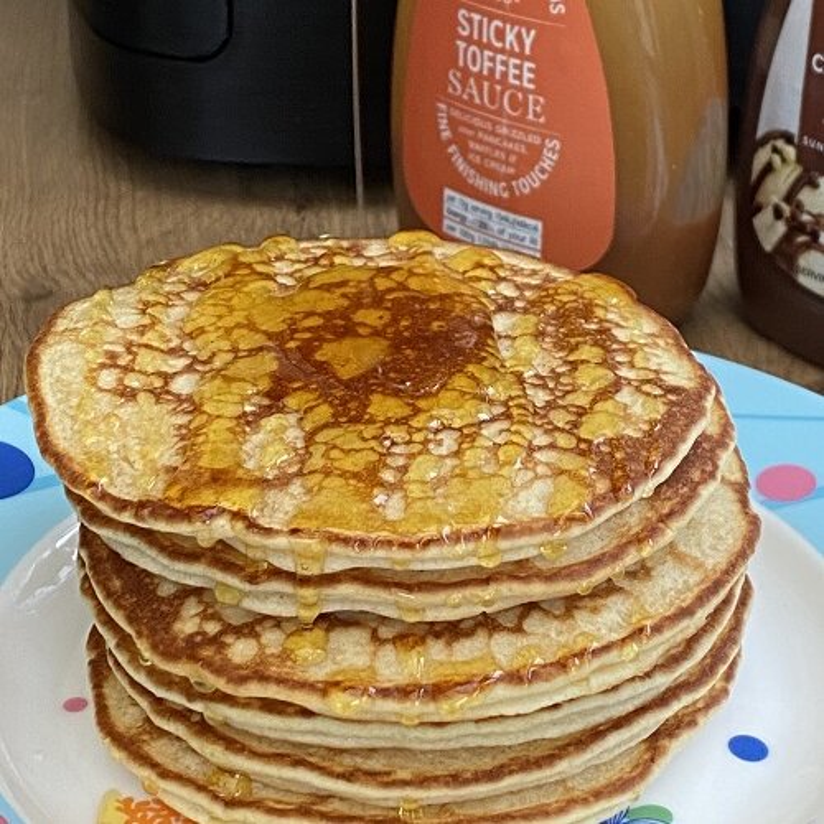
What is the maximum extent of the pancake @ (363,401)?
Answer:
Along its longest axis, the pancake @ (363,401) measures 0.143 meters.
